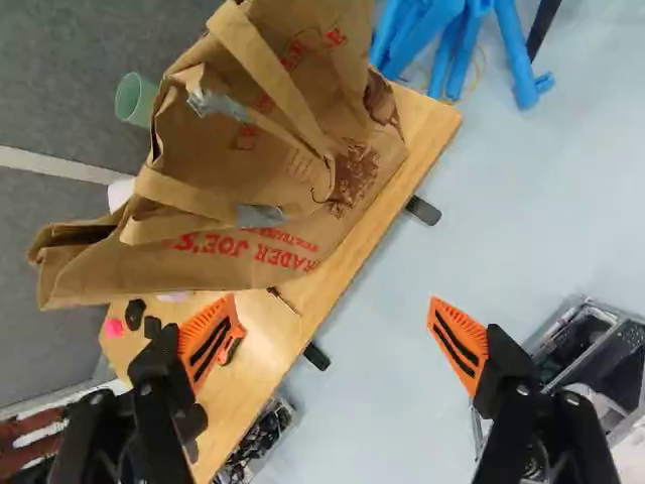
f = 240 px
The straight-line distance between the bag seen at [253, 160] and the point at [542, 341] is 1.08m.
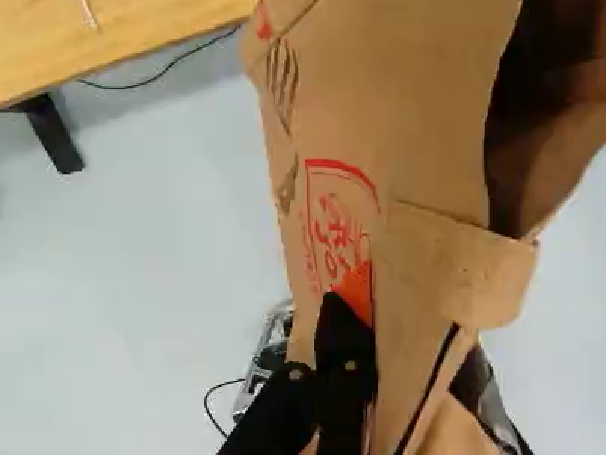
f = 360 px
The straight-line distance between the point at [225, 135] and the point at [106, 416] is 1.08m.
